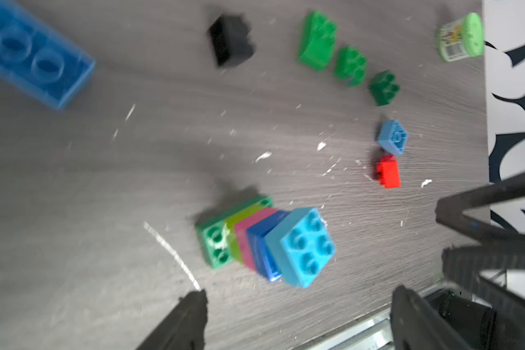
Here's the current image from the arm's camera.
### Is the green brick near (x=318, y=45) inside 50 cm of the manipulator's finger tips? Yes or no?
yes

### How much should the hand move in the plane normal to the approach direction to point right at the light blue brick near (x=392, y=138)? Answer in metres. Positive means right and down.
0.124, 0.060

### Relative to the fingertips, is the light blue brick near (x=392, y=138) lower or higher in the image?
higher

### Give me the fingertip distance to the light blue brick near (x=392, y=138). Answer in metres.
0.297

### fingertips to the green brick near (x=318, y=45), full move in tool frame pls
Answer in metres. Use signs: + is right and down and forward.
0.023, -0.050, 0.238

